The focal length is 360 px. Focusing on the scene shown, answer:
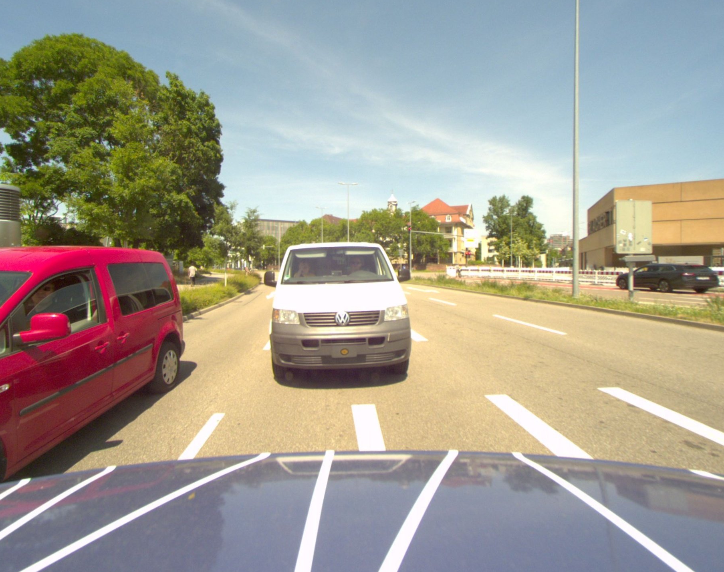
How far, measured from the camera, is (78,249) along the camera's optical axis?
105 ft

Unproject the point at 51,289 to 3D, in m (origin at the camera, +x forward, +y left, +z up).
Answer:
(2.75, 2.54, -0.03)

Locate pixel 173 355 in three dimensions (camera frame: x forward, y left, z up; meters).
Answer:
(4.65, 2.52, -0.91)

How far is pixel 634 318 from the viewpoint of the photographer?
396 inches

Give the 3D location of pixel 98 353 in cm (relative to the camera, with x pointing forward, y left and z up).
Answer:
(312, 240, -61)

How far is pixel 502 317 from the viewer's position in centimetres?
1143

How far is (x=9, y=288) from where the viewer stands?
253 centimetres

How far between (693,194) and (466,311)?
28.0 m

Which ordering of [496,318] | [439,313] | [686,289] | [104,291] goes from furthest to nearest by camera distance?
1. [686,289]
2. [439,313]
3. [496,318]
4. [104,291]

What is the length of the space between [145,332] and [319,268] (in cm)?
290

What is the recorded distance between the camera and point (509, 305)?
14.4m

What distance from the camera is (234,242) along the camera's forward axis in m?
19.7

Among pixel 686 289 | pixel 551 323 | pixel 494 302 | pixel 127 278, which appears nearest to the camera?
pixel 127 278

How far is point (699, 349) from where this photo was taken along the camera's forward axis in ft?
23.9

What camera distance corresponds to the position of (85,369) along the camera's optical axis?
2.93 meters

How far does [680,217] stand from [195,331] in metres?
35.4

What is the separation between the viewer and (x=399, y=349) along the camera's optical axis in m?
4.54

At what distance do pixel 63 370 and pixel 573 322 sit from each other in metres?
10.9

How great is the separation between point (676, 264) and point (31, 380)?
3881cm

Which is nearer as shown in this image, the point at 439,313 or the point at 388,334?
the point at 388,334

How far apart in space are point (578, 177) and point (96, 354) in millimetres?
15479

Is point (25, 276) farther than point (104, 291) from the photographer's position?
No

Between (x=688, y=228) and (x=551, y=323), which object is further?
(x=688, y=228)
